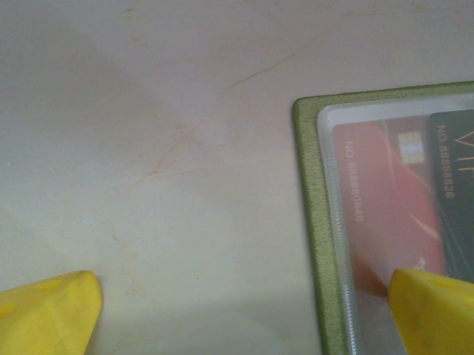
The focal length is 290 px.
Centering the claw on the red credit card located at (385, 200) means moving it 50 millimeters right and 21 millimeters up.
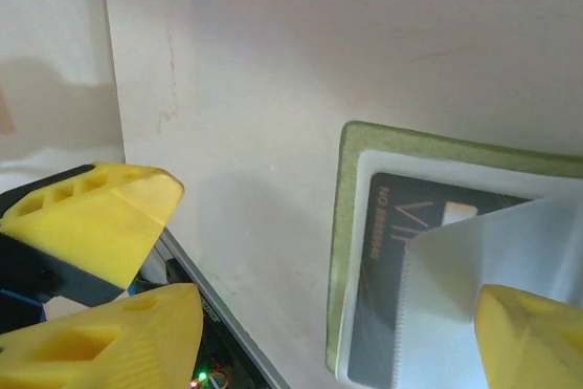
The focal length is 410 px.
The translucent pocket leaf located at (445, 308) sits 113 millimeters from the camera.
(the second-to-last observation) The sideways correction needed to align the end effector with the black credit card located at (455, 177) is 77 millimeters right.
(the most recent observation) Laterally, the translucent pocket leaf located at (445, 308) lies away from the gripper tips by 30 millimeters right.
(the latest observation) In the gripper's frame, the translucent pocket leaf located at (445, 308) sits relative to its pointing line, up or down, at 16 millimeters down.
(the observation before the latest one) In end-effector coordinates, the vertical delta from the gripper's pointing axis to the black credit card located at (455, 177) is 27 millimeters up.
